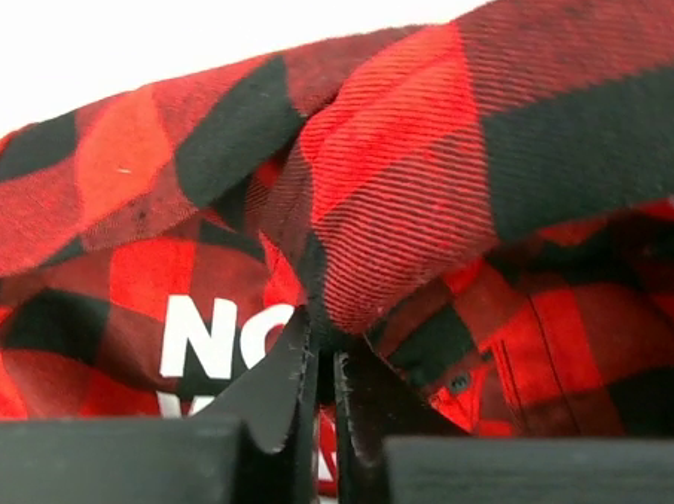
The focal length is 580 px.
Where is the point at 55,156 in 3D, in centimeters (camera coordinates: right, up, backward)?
(-8.9, 3.0, -18.0)

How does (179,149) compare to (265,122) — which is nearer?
(265,122)

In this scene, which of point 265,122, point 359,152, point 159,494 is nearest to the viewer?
point 159,494

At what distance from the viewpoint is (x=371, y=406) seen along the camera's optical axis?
85mm

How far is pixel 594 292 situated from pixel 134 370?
20.2 cm

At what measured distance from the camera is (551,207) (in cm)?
7.9

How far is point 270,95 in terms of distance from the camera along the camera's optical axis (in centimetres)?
12.0

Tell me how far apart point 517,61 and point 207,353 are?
0.741 ft

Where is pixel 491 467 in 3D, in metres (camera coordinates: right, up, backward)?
(0.009, -0.012, -0.033)

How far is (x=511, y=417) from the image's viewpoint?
23.1 cm

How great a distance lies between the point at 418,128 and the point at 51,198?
13.0 cm

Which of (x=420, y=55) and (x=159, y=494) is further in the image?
(x=420, y=55)

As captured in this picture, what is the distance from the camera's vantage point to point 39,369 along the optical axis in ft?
0.770

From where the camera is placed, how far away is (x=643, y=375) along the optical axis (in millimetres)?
221

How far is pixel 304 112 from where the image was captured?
112mm

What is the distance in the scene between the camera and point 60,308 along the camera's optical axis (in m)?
0.262

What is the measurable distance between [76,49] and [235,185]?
235 mm

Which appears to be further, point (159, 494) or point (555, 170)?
point (555, 170)

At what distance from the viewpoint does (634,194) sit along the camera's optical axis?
75mm

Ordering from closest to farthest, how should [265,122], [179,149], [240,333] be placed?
[265,122] < [179,149] < [240,333]

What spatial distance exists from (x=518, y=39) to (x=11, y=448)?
0.079 meters

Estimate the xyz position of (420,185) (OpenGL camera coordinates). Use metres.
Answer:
(0.013, 0.010, -0.089)

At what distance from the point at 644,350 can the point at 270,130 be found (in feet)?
0.591
